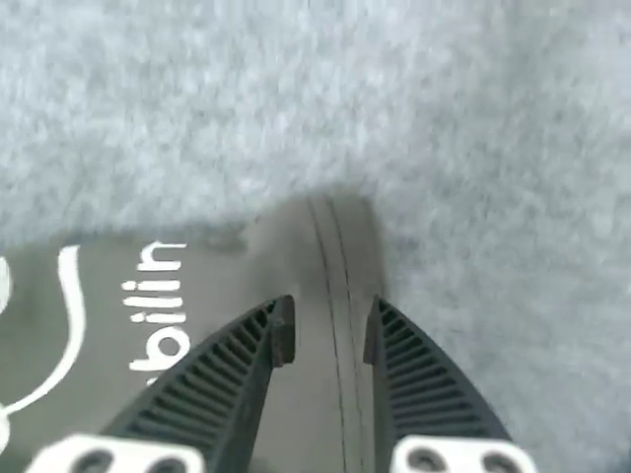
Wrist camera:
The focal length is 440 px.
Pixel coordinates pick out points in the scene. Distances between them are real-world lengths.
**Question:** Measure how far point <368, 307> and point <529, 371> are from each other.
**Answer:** about 6.9 cm

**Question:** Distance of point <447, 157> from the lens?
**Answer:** about 16.9 cm

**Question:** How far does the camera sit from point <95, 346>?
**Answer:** about 15.3 cm

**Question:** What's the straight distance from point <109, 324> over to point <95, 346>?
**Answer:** about 0.9 cm

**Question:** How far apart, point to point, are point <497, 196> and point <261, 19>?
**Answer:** about 11.0 cm

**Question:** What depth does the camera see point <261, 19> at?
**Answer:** about 16.3 cm

